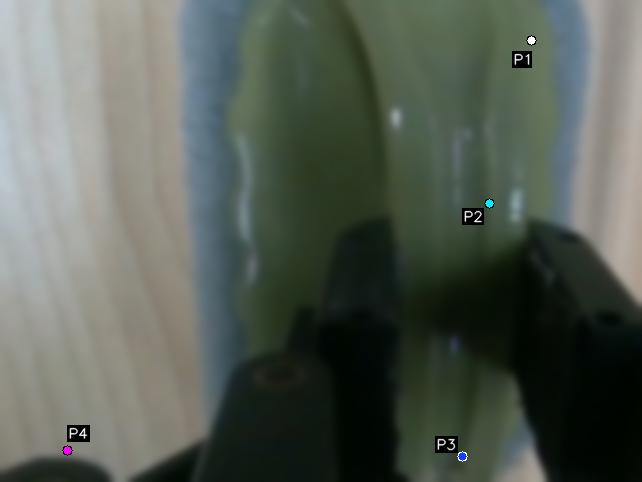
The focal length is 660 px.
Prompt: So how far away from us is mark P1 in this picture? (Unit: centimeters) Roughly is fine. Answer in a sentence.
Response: Mark P1 has a depth from the camera of 10 centimeters.

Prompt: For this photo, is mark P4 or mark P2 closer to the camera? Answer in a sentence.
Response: Between mark P4 and mark P2, the one closer to the camera is mark P2.

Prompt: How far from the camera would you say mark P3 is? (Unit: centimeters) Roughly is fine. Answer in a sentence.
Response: Looking through the camera, mark P3 is about 10 centimeters away.

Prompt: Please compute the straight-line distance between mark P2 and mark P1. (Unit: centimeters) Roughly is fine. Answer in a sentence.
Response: The vector from mark P2 to mark P1 has a length of 3 centimeters.

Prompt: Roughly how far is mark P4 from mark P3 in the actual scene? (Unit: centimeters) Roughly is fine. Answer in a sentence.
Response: The straight-line distance between mark P4 and mark P3 is 11 centimeters.

